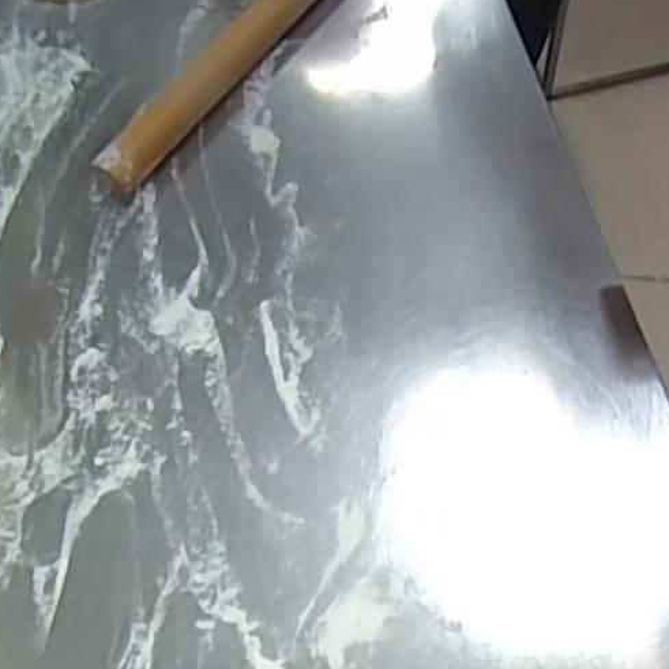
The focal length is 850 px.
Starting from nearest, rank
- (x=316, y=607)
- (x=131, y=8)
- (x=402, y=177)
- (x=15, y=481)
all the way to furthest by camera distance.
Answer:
(x=316, y=607) → (x=15, y=481) → (x=402, y=177) → (x=131, y=8)

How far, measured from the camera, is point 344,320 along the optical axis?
560 millimetres

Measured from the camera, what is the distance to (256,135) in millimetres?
641

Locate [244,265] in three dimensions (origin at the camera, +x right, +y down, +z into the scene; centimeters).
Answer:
(-6.1, -4.8, 59.2)

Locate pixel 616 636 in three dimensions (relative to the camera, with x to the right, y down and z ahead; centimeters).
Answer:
(15.8, 17.0, 46.0)

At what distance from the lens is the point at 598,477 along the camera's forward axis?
0.507 meters

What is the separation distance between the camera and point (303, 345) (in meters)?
0.556

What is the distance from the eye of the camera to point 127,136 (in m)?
0.618

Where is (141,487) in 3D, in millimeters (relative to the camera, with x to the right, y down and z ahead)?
(-118, 94, 530)

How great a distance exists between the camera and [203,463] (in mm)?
531

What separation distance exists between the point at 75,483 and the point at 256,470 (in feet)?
0.367

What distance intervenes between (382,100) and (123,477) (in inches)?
13.30

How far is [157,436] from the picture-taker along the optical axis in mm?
542

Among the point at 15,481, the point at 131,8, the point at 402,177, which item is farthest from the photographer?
the point at 131,8

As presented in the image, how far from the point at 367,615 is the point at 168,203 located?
0.325m

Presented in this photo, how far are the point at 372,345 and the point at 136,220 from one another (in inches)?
7.87

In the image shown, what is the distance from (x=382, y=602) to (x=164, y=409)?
0.608 ft

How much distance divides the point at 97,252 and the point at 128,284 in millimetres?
37

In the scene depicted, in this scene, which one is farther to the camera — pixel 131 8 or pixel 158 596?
pixel 131 8

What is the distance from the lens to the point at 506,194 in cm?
59.0

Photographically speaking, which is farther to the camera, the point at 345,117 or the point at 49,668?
the point at 345,117

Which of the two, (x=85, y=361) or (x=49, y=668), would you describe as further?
(x=85, y=361)

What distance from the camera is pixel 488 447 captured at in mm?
522
